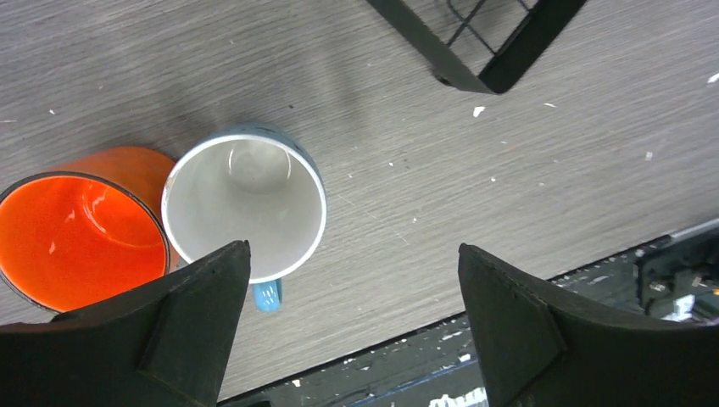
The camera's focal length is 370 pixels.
Prompt: Estimate depth: pixel (485, 355).
Response: 0.118 m.

Prompt: Give a pixel on the orange cup, and its distance along the optical axis in meters. If it isn't there, say unknown.
Response: (80, 229), 0.255 m

Prompt: Locate a light blue cup with one point. If it isn't there, say unknown.
Response: (243, 203)

Prompt: Depth of pixel (26, 148) from the viewer?
Response: 0.249 m.

